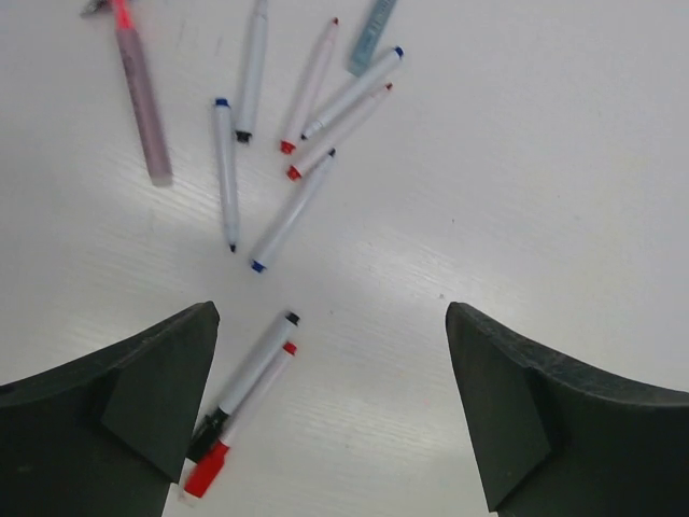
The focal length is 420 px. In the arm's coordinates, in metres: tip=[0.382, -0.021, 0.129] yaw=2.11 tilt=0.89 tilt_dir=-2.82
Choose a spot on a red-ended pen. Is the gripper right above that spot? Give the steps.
Red-ended pen: at (209, 467)
Spot straight below the gripper: (291, 286)
Error right in the image ≈ -0.051 m
Error up in the image ≈ -0.106 m
Image right, in the arm's axes = (cos(yaw), sin(yaw)) = (cos(2.11), sin(2.11)) = (-0.513, 0.858)
Image up, in the arm's axes = (-sin(yaw), cos(yaw)) = (-0.858, -0.513)
Move = error right × image right + error up × image up = -0.051 × (-0.513, 0.858) + (-0.106) × (-0.858, -0.513) = (0.117, 0.011) m
Goal = tip + move = (0.382, -0.021) + (0.117, 0.011) = (0.499, -0.010) m
Length of the move = √(0.117² + 0.011²) = 0.118 m
Lined up (within 0.02 m)? 0.118 ≥ 0.02, so no
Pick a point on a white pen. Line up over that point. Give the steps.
White pen: at (391, 59)
Spot straight below the gripper: (291, 286)
Error right in the image ≈ 0.062 m
Error up in the image ≈ 0.140 m
Image right, in the arm's axes = (cos(yaw), sin(yaw)) = (cos(2.11), sin(2.11)) = (-0.513, 0.858)
Image up, in the arm's axes = (-sin(yaw), cos(yaw)) = (-0.858, -0.513)
Move = error right × image right + error up × image up = 0.062 × (-0.513, 0.858) + 0.140 × (-0.858, -0.513) = (-0.152, -0.019) m
Goal = tip + move = (0.382, -0.021) + (-0.152, -0.019) = (0.230, -0.040) m
Length of the move = √((-0.152)² + (-0.019)²) = 0.153 m
Lined up before moving (within 0.02 m)? 0.153 ≥ 0.02, so no
